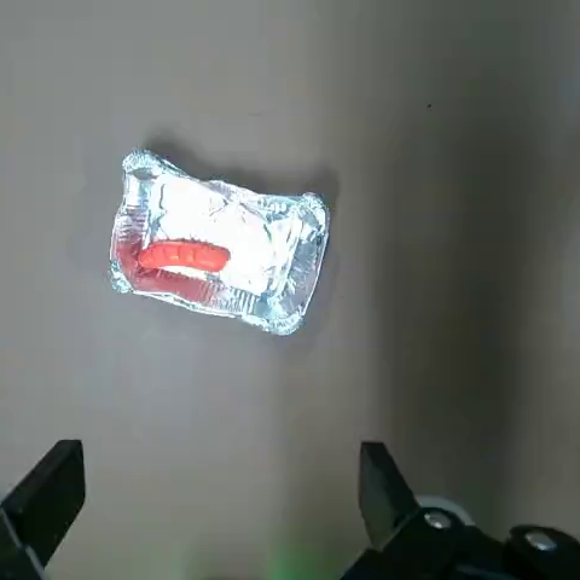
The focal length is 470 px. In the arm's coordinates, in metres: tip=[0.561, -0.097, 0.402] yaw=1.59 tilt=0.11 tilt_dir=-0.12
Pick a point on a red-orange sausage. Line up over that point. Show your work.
Red-orange sausage: pixel (181, 255)
Spot straight below the gripper: (253, 259)
Error right in the image ≈ -0.081 m
Error up in the image ≈ 0.006 m
Image right, in the arm's axes = (cos(yaw), sin(yaw)) = (cos(1.59), sin(1.59)) = (-0.019, 1.000)
Image up, in the arm's axes = (-sin(yaw), cos(yaw)) = (-1.000, -0.019)
Move = error right × image right + error up × image up = -0.081 × (-0.019, 1.000) + 0.006 × (-1.000, -0.019) = (-0.004, -0.081) m
Target = tip + move = (0.561, -0.097) + (-0.004, -0.081) = (0.557, -0.178) m
Distance to move = √((-0.004)² + (-0.081)²) = 0.081 m
Lined up before moving (within 0.02 m)? 0.081 ≥ 0.02, so no
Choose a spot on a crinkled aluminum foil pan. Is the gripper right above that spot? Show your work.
Crinkled aluminum foil pan: pixel (260, 284)
Spot straight below the gripper: (253, 259)
Error right in the image ≈ 0.007 m
Error up in the image ≈ -0.028 m
Image right, in the arm's axes = (cos(yaw), sin(yaw)) = (cos(1.59), sin(1.59)) = (-0.019, 1.000)
Image up, in the arm's axes = (-sin(yaw), cos(yaw)) = (-1.000, -0.019)
Move = error right × image right + error up × image up = 0.007 × (-0.019, 1.000) + (-0.028) × (-1.000, -0.019) = (0.028, 0.008) m
Target = tip + move = (0.561, -0.097) + (0.028, 0.008) = (0.589, -0.089) m
Distance to move = √(0.028² + 0.008²) = 0.029 m
Lined up (within 0.02 m)? 0.029 ≥ 0.02, so no
